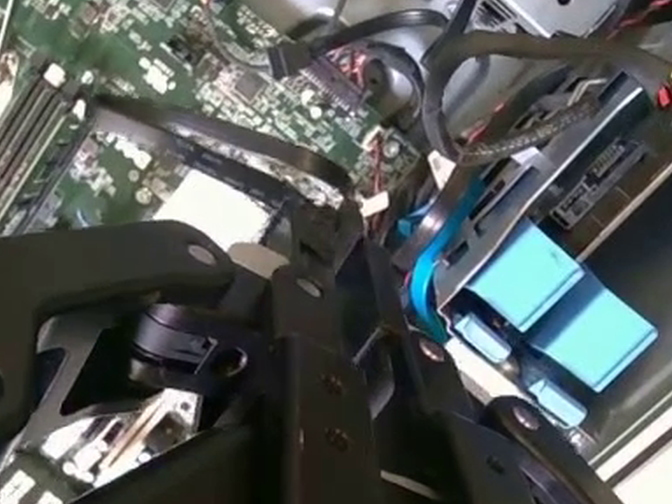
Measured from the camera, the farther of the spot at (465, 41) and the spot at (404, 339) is the spot at (465, 41).
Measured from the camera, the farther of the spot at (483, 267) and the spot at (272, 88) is the spot at (272, 88).
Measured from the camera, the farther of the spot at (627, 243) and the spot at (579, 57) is the spot at (627, 243).
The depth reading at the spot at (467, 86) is 337mm.
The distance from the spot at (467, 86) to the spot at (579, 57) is 162mm.
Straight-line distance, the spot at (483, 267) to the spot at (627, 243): 123mm.
